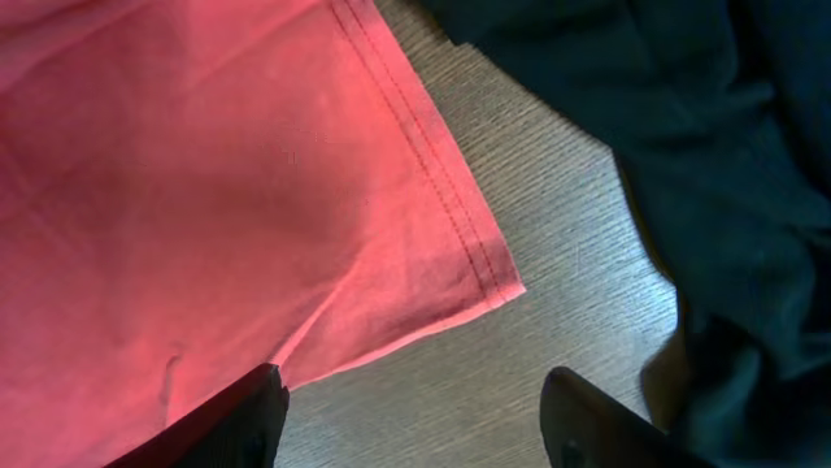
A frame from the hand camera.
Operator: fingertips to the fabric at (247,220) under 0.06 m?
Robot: Nope.
